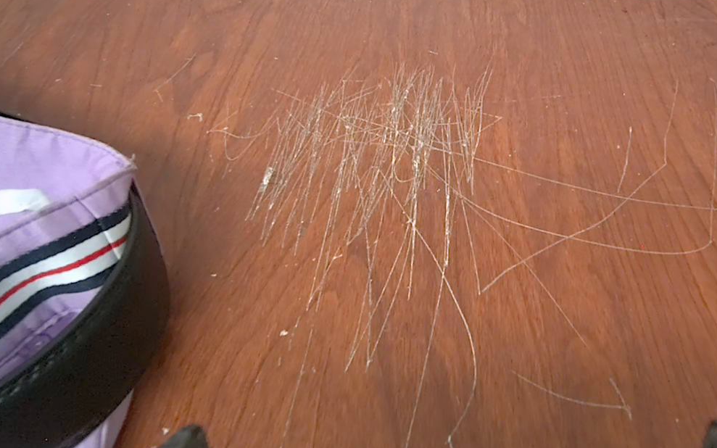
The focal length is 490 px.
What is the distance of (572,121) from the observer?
10.18 inches

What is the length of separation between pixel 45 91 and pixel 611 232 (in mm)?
322

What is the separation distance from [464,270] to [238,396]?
96mm

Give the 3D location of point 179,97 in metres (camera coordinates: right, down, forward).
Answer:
(-0.099, -0.070, 0.303)

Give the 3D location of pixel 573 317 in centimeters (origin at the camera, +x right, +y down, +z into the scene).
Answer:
(8.8, 3.6, 19.1)

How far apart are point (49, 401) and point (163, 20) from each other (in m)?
0.261

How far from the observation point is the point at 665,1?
1.048ft

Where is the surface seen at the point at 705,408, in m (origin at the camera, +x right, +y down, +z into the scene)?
(0.127, 0.064, 0.163)

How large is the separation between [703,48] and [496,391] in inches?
10.65

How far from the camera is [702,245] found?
202 millimetres

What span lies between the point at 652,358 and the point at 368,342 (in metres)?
0.111

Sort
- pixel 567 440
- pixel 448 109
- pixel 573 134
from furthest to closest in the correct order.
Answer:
pixel 448 109 → pixel 573 134 → pixel 567 440

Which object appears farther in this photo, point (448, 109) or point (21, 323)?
point (448, 109)

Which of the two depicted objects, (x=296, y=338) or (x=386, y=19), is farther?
(x=386, y=19)

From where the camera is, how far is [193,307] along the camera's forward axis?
0.217m

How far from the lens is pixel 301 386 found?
0.625ft

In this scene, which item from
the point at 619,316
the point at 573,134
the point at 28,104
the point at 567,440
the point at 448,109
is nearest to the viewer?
the point at 567,440

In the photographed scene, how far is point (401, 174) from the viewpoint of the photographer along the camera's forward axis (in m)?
0.248

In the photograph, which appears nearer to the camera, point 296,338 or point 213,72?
point 296,338

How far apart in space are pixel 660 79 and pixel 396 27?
17.8 cm

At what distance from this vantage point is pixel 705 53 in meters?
0.283

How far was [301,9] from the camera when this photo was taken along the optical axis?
1.149 feet

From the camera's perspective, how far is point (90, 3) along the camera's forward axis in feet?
1.241
